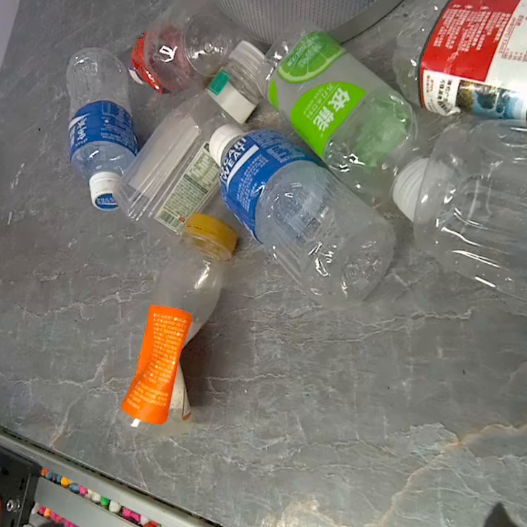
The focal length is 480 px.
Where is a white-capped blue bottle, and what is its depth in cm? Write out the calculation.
Location: (102, 140)
Opposite edges: (68, 130), (133, 127)
Span in the image = √((133 - 68)² + (130 - 127)²) = 65 px
Actual span ≈ 6.1 cm
Depth = focal length × actual span / span in the image = 480 × 6.1 / 65 = 45.0 cm
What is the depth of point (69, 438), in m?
0.457
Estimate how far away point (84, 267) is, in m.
0.508
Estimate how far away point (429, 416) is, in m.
0.277
